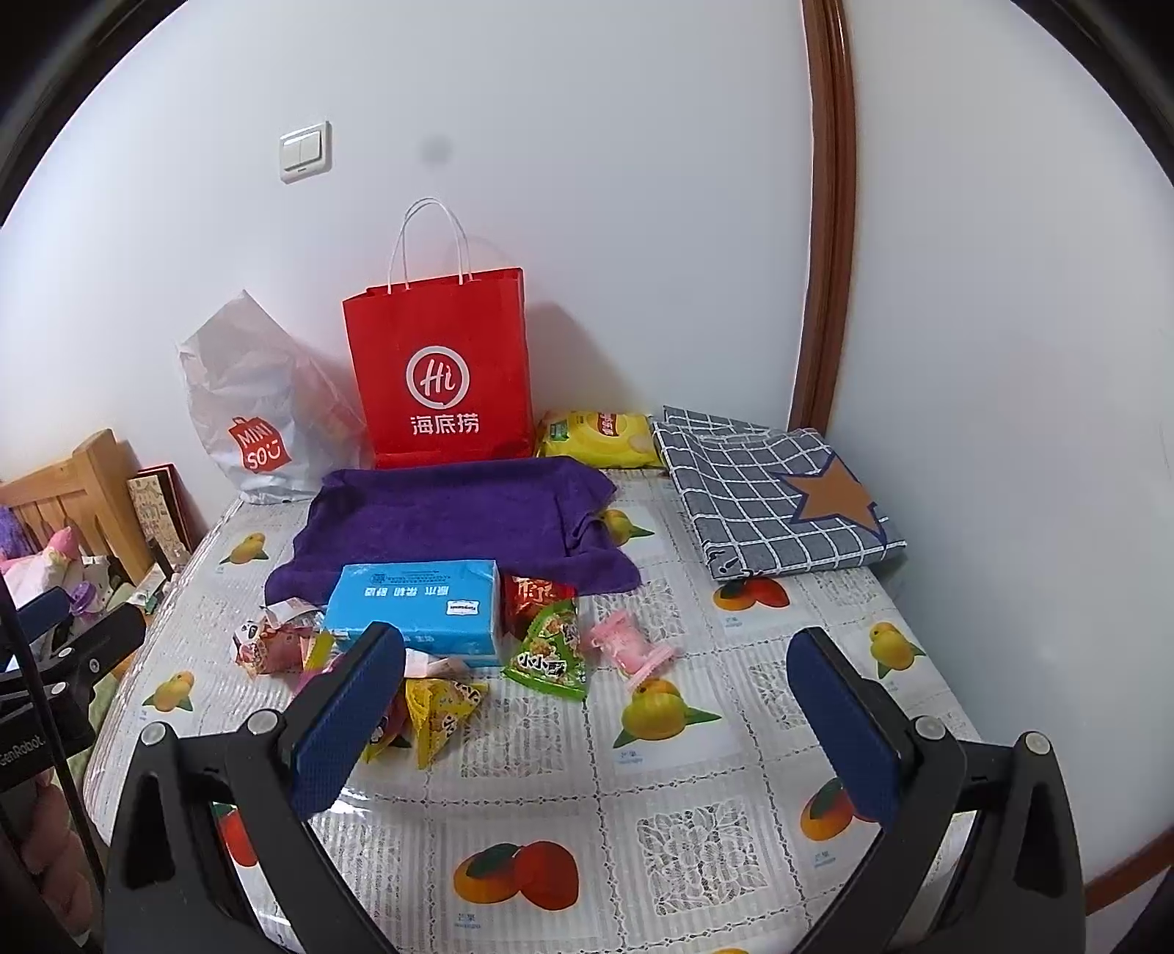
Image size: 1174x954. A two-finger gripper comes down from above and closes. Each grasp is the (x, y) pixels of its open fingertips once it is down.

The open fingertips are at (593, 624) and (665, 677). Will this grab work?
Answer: Yes

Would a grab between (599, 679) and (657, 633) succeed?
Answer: Yes

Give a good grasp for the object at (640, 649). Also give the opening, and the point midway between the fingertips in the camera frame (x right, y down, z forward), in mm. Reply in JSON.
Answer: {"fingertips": [[599, 670], [649, 633]], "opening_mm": 61, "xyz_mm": [25, 132, 376]}

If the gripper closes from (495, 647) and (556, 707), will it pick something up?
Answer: No

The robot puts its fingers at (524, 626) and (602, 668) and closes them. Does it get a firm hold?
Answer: Yes

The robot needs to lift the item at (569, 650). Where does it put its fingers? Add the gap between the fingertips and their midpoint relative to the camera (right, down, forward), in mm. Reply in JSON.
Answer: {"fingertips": [[523, 622], [603, 672]], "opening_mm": 89, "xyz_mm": [-30, 124, 368]}

